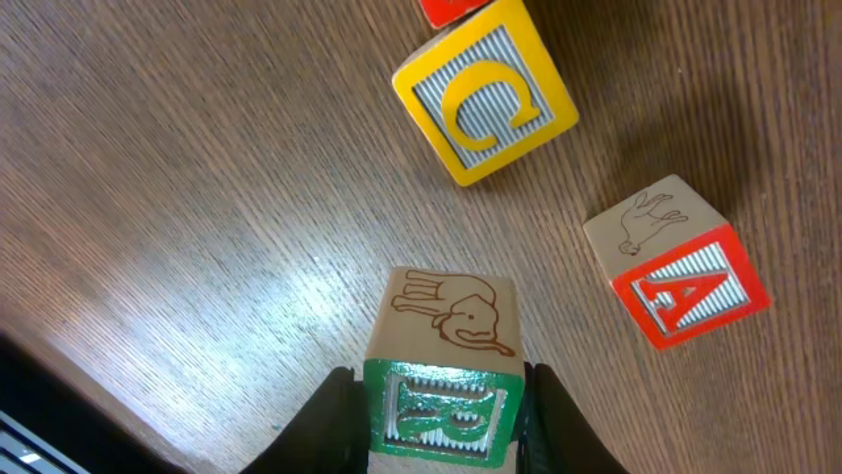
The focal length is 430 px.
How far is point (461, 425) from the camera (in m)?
0.08
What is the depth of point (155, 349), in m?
0.19
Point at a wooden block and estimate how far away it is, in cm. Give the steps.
Position in the image: (478, 84)
Edges: (422, 128), (548, 55)
Apparent size = √((548 − 422)² + (128 − 55)²) = 146 px
Real size ≈ 2.9 cm
Depth = focal length × real size ÷ apparent size = 430 × 2.9 ÷ 146 = 8.5 cm
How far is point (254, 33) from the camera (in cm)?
11.7
